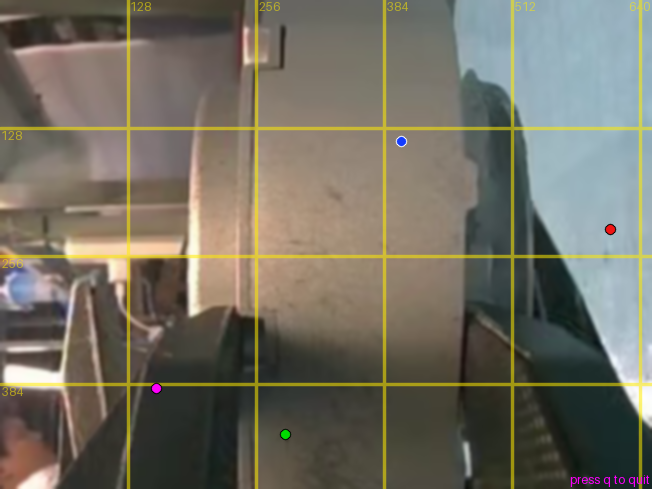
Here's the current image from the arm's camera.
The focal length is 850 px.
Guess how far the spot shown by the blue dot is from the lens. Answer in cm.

9.8 cm

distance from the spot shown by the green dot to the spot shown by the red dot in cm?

22.3 cm

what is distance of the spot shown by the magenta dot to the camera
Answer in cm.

7.6 cm

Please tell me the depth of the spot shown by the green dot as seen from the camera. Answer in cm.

10.0 cm

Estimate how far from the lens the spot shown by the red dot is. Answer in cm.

29.7 cm

